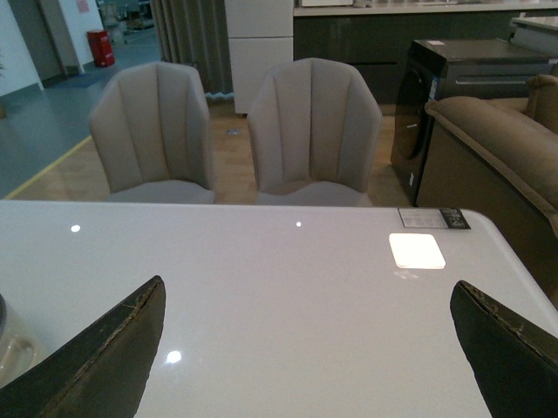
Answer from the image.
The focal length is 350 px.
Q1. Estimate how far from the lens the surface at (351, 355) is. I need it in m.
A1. 0.468 m.

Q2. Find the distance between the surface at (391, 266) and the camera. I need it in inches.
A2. 24.7 in.

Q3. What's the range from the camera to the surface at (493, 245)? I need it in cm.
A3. 67.5 cm.

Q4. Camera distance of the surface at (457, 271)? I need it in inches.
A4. 24.2 in.

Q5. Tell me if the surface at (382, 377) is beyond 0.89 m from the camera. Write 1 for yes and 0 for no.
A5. 0

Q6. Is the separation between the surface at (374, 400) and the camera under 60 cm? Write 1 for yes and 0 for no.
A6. 1

